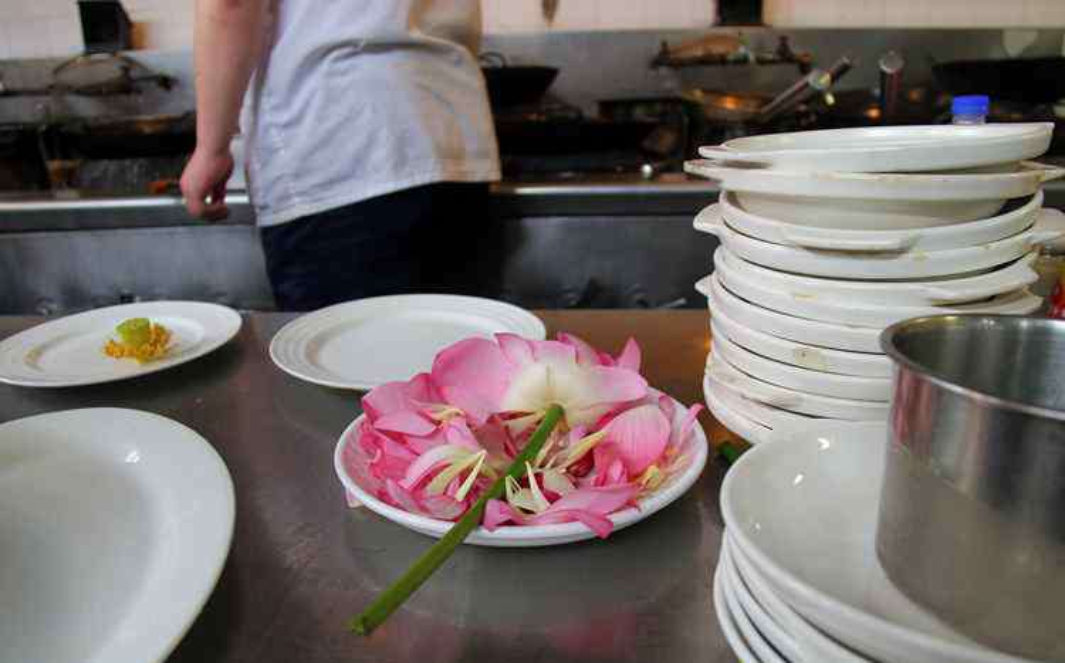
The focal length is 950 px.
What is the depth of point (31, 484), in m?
0.728
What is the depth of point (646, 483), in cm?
68.9
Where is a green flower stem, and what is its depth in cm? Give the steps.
Location: (453, 535)
Edge pixels: (359, 632), (561, 408)
Span in the image = √((561 − 359)² + (632 − 408)²) = 302 px
Real span ≈ 18.2 cm
Distance = focal length × real span ÷ span in the image = 950 × 18.2 ÷ 302 = 57.3 cm
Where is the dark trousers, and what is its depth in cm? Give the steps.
Location: (378, 246)
Edge pixels: (267, 271), (486, 220)
Span in the image = √((486 − 267)² + (271 − 220)²) = 225 px
Real span ≈ 35.5 cm
Distance = focal length × real span ÷ span in the image = 950 × 35.5 ÷ 225 = 149.9 cm
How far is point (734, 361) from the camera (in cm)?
75.7
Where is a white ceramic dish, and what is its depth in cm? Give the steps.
Location: (533, 531)
Edge pixels: (365, 506), (697, 477)
Span in the image = √((697 − 365)² + (506 − 477)²) = 333 px
Real span ≈ 23.0 cm
Distance = focal length × real span ÷ span in the image = 950 × 23.0 ÷ 333 = 65.6 cm
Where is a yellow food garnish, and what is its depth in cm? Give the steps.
Location: (139, 341)
Edge pixels: (104, 345), (169, 337)
Span in the image = √((169 − 104)² + (345 − 337)²) = 65 px
Real span ≈ 7.2 cm
Distance = focal length × real span ÷ span in the image = 950 × 7.2 ÷ 65 = 105.2 cm
